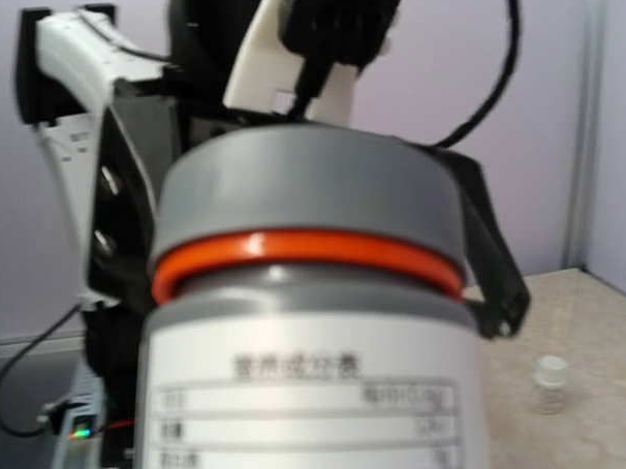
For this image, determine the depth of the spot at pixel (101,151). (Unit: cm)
15.0 cm

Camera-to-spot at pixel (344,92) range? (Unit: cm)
19.6 cm

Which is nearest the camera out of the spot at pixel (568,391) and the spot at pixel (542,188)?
The spot at pixel (568,391)

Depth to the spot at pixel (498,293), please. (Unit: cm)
15.1 cm

